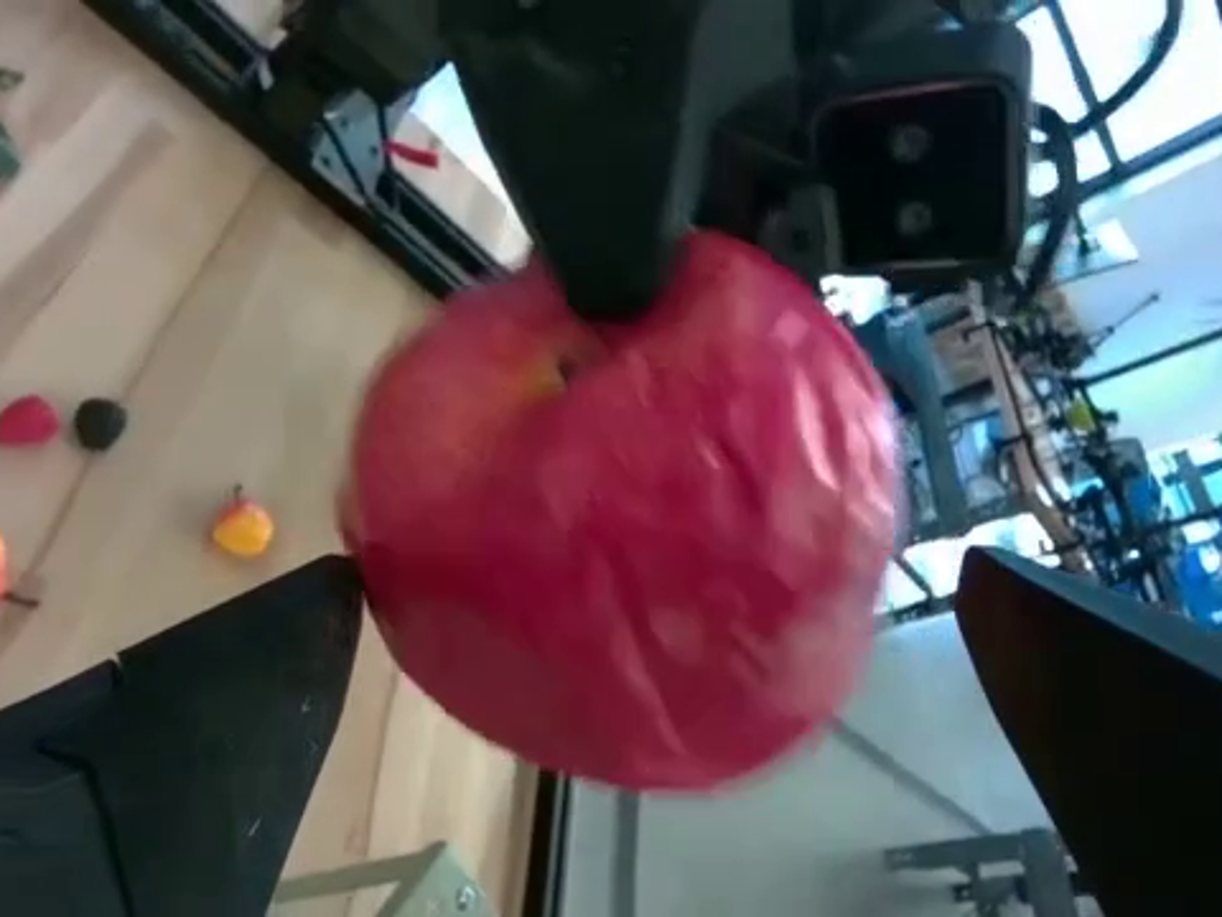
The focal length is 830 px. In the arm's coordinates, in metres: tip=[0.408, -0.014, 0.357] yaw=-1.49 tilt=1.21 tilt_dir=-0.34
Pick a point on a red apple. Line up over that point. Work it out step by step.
Red apple: at (622, 520)
Going straight down, the gripper lands at: (685, 593)
Error right in the picture ≈ -0.022 m
Error up in the picture ≈ -0.003 m
Picture right, in the arm's axes = (cos(yaw), sin(yaw)) = (cos(-1.49), sin(-1.49)) = (0.081, -0.997)
Picture up, in the arm's axes = (-sin(yaw), cos(yaw)) = (0.997, 0.081)
Move = error right × picture right + error up × picture up = -0.022 × (0.081, -0.997) + (-0.003) × (0.997, 0.081) = (-0.005, 0.022) m
New position = tip + move = (0.408, -0.014) + (-0.005, 0.022) = (0.403, 0.008) m
Length of the move = √((-0.005)² + 0.022²) = 0.023 m
Lined up before moving (within 0.02 m)? 0.023 ≥ 0.02, so no
